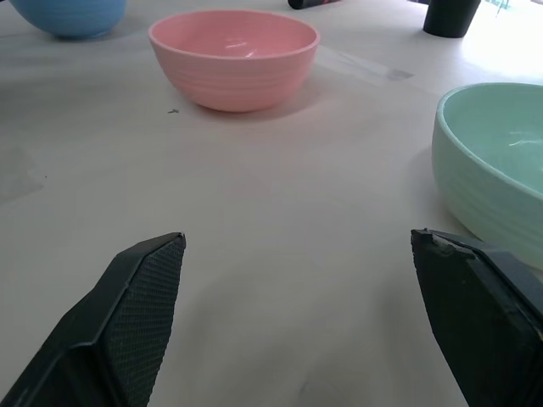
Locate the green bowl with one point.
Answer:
[493, 165]

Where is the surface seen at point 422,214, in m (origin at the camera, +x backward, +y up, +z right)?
(-0.172, -0.006, 0.080)

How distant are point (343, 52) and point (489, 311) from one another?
0.360 meters

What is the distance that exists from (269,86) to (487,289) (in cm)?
20.2

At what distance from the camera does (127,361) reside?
64mm

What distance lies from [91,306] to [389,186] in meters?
0.169

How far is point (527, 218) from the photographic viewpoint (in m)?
0.126

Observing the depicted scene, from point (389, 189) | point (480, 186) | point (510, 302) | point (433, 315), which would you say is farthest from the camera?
point (389, 189)

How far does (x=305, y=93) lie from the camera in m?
0.281

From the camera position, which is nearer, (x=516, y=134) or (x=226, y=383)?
(x=226, y=383)

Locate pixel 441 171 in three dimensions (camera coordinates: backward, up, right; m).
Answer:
(-0.162, 0.016, 0.085)

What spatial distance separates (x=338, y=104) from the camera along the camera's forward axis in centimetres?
27.1

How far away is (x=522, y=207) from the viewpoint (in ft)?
0.410

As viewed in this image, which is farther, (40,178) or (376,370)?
(40,178)

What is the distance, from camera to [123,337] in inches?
2.49

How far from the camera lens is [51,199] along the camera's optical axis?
0.178 m

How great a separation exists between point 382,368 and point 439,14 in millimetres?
488

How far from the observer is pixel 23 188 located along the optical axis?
184 millimetres
